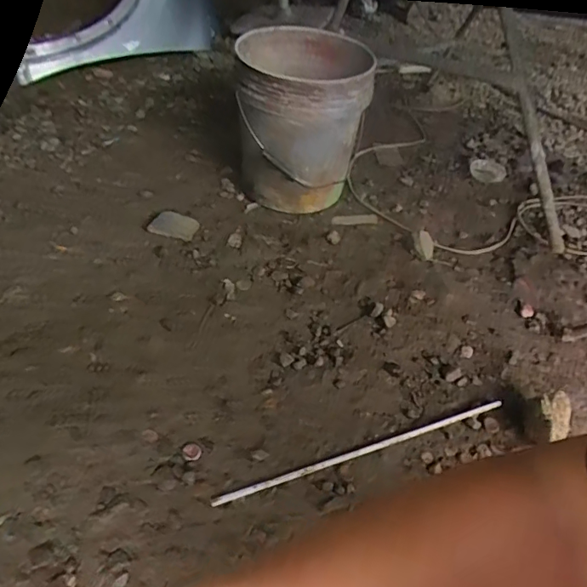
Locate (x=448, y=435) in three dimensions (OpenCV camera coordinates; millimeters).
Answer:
(245, 223, 766)

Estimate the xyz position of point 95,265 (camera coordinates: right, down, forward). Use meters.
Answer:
(-0.390, -0.056, 0.959)

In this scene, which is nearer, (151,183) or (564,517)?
(564,517)

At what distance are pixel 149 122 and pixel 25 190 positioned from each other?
0.41 m

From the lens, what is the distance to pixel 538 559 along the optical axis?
0.26m

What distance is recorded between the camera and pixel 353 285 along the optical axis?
987 millimetres

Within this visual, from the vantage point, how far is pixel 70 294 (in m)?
0.90

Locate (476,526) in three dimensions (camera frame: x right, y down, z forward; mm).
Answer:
(101, 128, 267)

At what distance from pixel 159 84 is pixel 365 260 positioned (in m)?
0.92

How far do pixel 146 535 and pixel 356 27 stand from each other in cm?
193.4

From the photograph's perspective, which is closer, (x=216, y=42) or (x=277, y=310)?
(x=277, y=310)

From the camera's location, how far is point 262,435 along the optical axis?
0.74m

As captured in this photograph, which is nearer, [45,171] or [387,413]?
[387,413]

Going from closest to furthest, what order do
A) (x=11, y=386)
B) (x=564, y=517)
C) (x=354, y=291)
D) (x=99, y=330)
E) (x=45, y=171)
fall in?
1. (x=564, y=517)
2. (x=11, y=386)
3. (x=99, y=330)
4. (x=354, y=291)
5. (x=45, y=171)

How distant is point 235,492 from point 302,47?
95.8 cm

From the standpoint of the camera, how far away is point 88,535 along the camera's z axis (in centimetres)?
62.0

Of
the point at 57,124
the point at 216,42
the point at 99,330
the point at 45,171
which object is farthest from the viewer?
the point at 216,42

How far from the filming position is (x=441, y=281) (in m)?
1.02

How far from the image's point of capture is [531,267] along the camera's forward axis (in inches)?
41.95

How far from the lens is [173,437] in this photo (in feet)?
2.38

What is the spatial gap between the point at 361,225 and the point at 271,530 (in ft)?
2.30

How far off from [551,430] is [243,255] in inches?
24.99

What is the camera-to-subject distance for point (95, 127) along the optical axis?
132.1 centimetres
